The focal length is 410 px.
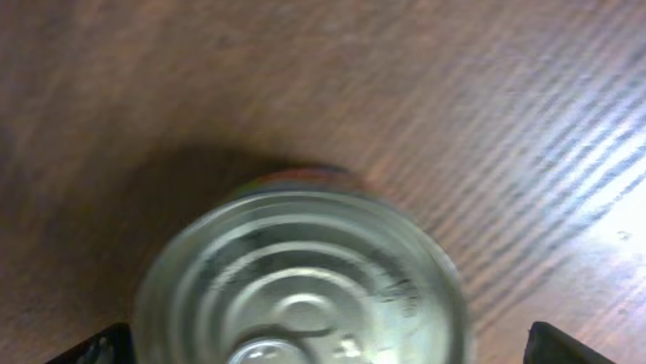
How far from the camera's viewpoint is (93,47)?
0.11m

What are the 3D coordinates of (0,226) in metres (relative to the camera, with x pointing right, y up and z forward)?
(-0.097, -0.013, 0.122)

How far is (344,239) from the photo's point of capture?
8.6 cm

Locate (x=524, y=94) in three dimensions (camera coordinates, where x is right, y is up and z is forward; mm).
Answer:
(55, 24, 108)

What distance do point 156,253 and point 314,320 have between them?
0.06 m

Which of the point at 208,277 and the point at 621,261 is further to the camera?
the point at 621,261

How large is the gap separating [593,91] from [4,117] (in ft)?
0.53

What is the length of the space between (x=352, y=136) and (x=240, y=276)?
0.05 metres

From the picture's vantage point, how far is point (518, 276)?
0.12 metres

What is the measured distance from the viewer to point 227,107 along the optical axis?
11.2cm

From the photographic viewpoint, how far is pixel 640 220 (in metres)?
0.12

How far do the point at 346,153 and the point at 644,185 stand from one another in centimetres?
8.6

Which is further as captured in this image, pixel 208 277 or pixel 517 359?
pixel 517 359

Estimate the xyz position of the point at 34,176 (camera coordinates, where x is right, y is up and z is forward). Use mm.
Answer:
(-84, 2, 118)

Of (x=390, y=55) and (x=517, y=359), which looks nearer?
(x=390, y=55)

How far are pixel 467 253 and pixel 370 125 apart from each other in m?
0.05

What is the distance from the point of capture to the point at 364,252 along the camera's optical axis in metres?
0.09

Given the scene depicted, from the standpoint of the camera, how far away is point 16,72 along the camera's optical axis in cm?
11.2

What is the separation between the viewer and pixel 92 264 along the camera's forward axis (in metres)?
0.12

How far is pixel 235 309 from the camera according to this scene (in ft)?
0.30

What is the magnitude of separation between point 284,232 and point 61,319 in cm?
9.3
